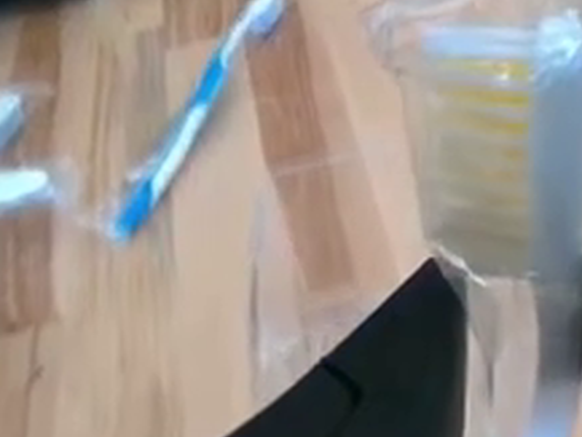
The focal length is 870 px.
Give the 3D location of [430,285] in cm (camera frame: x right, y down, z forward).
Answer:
(1.5, 0.7, 9.4)

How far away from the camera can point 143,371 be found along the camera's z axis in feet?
1.108

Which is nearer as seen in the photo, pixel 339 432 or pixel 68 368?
pixel 339 432

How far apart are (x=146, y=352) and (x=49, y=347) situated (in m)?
0.040

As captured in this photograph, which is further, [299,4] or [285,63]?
[299,4]

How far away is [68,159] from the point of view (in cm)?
44.2

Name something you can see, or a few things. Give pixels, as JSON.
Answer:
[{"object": "wrapped toothbrush", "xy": [508, 116]}]

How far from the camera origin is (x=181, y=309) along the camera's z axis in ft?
1.166

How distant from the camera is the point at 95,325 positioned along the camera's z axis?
35.9cm

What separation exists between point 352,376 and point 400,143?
1.083 ft

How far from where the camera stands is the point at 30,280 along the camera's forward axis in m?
0.386

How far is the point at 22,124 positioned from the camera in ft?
1.553

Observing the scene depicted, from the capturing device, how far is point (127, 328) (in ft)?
1.161

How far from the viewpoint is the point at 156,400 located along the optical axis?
326 mm

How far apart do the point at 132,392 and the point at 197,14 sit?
0.262 metres

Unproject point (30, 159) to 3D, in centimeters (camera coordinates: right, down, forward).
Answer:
(-12.3, -3.0, 44.8)

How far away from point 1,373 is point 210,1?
0.263 m

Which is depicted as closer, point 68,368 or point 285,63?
point 68,368
